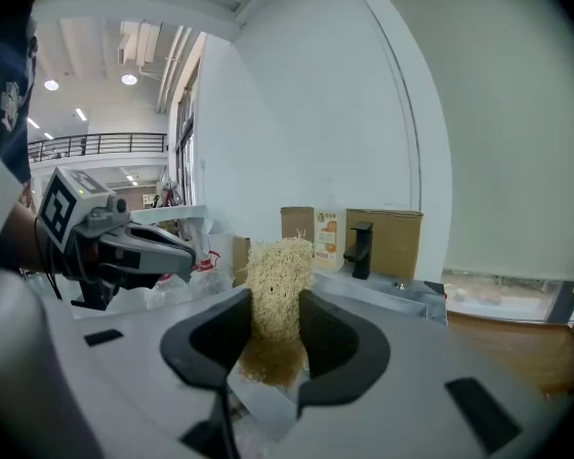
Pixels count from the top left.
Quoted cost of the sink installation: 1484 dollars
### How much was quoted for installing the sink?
The sink installation was quoted at 1484 dollars.

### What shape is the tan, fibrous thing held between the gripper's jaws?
It is an upright, roughly rectangular block with a rough, rounded top.

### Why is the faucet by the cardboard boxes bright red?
It's black, not red.

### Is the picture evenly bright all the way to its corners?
No, the corners fade to dark, while the middle is well lit.

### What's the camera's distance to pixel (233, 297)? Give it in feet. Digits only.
0.3

